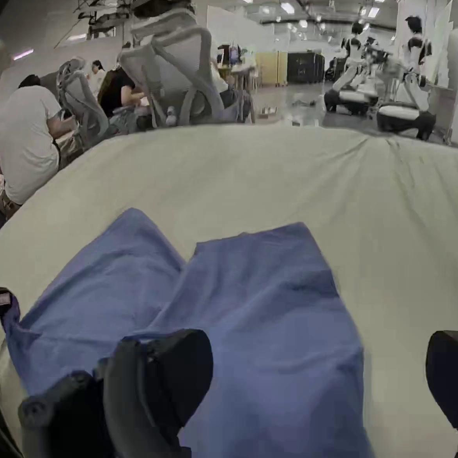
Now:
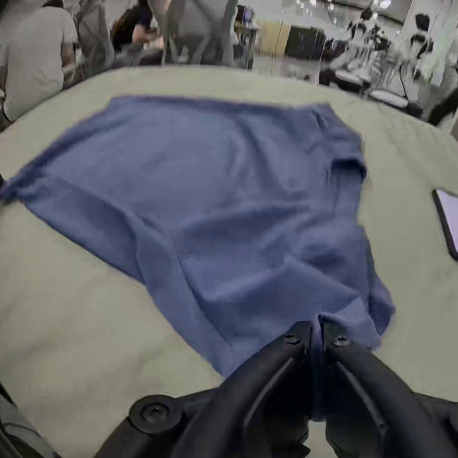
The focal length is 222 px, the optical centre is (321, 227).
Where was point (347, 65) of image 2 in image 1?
[350, 83]
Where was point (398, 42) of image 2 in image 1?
[395, 50]
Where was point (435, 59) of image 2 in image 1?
[436, 60]
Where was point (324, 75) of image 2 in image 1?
[329, 98]
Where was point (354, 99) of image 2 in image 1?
[360, 140]
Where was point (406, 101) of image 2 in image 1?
[417, 111]
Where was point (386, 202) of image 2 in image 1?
[403, 367]
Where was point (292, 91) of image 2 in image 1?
[284, 150]
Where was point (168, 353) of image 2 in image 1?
out of view
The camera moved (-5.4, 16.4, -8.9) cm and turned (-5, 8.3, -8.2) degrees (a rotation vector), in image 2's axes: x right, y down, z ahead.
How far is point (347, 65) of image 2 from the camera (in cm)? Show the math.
Match in image 1: (350, 83)
Lens distortion: too large to triangulate
Depth by eye ≈ 292.2 cm
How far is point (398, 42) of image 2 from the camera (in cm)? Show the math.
Match in image 1: (395, 50)
Lens distortion: too large to triangulate
Depth by eye ≈ 187.2 cm
